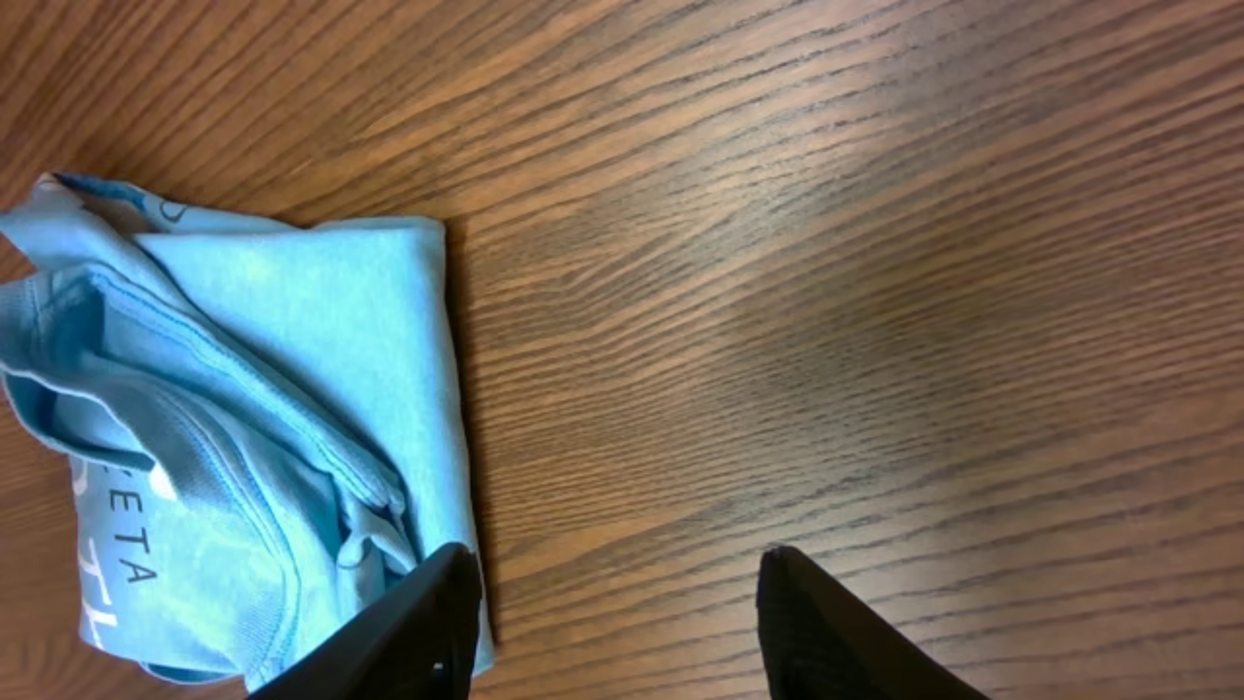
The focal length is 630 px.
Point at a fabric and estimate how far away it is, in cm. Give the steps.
Position in the image: (226, 350)
Endpoints: (46, 444), (457, 398)
Size in pixels = √((457 − 46)² + (444 − 398)²) = 414 px
True size ≈ 14.8 cm
Depth = focal length × true size ÷ size in pixels = 630 × 14.8 ÷ 414 = 22.5 cm
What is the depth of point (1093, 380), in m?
0.169
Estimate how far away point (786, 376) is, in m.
0.196
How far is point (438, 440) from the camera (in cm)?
22.0
